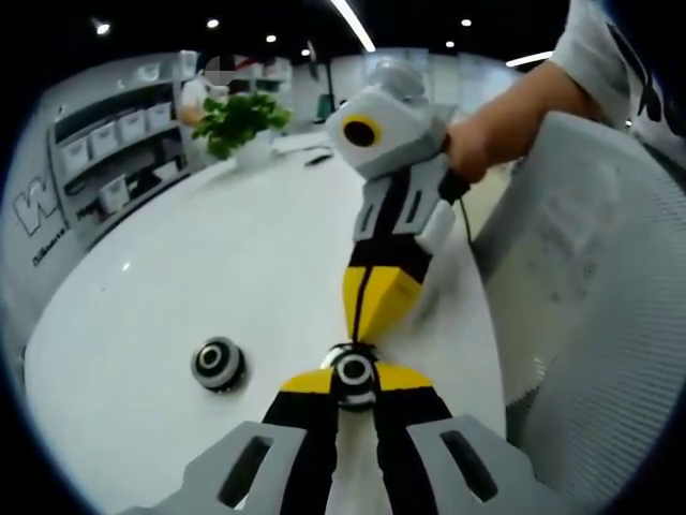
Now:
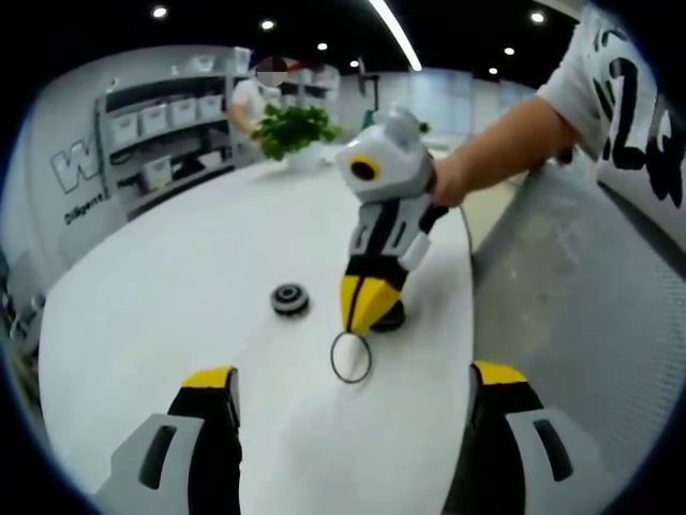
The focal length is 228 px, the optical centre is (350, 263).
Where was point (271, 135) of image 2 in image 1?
[213, 132]
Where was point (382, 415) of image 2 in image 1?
out of view
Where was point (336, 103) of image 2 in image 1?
[289, 94]
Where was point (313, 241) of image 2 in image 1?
[254, 257]
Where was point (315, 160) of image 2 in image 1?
[266, 152]
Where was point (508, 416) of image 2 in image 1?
on the gripper
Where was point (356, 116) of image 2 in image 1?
[310, 103]
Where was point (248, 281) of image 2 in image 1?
[175, 331]
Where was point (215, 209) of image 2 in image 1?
[157, 228]
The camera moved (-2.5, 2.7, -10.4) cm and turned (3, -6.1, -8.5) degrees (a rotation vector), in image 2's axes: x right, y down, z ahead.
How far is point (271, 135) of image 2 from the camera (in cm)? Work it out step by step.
Match in image 1: (213, 132)
Lens distortion: too large to triangulate
Depth by eye ≈ 72.7 cm
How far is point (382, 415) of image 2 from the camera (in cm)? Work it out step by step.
Match in image 1: out of view, so can't triangulate
Depth by eye ≈ 14.7 cm
